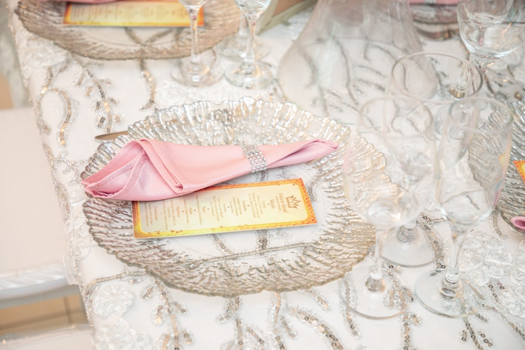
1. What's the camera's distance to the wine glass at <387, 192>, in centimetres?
87.3 cm
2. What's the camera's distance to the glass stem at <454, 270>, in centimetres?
89.9 cm
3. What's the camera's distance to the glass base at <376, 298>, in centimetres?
90.9 cm
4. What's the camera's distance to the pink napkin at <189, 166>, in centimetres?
100.2 cm
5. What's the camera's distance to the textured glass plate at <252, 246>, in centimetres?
93.3 cm
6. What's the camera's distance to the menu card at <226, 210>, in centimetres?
96.2 cm
